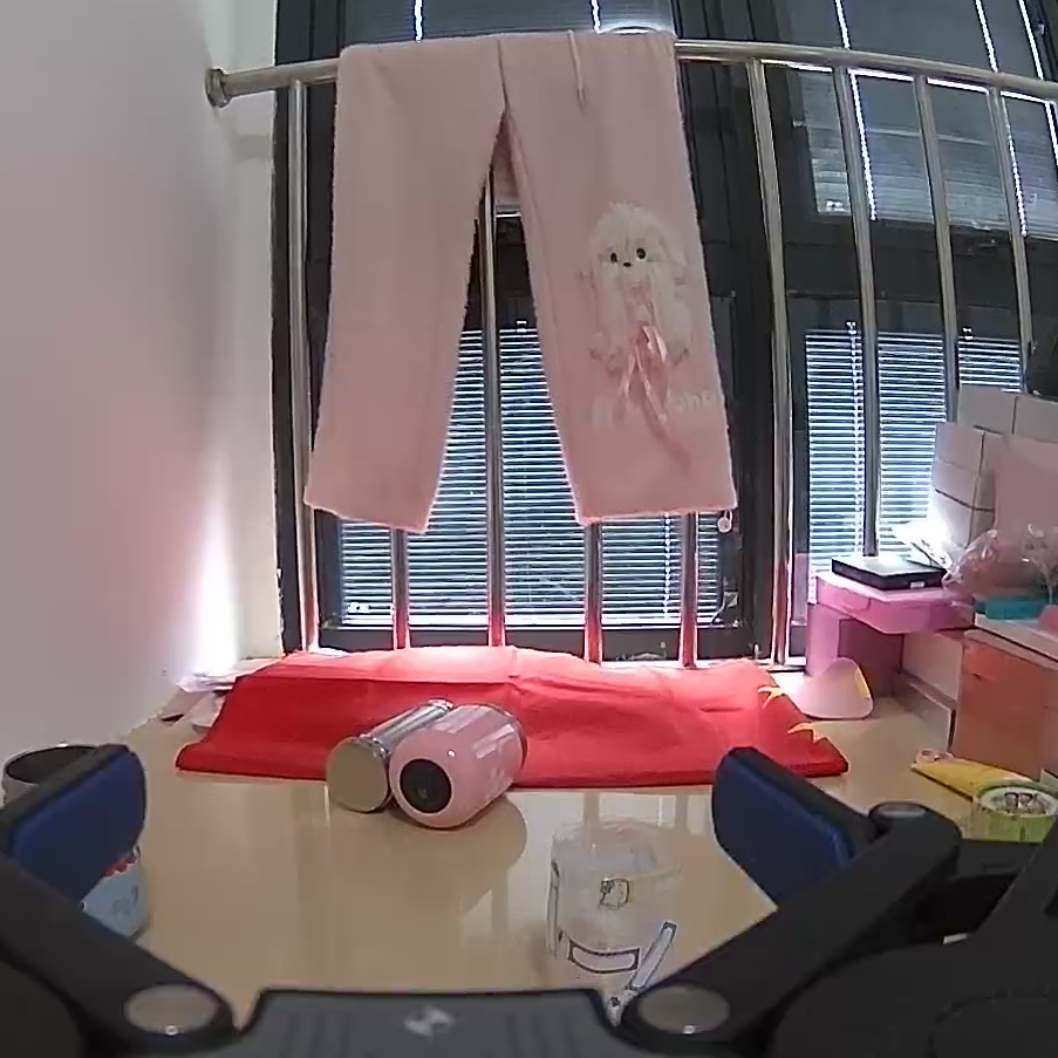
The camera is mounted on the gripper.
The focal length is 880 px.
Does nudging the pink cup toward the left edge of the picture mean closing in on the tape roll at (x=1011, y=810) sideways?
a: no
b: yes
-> a: no
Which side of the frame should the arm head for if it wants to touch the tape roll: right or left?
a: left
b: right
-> b: right
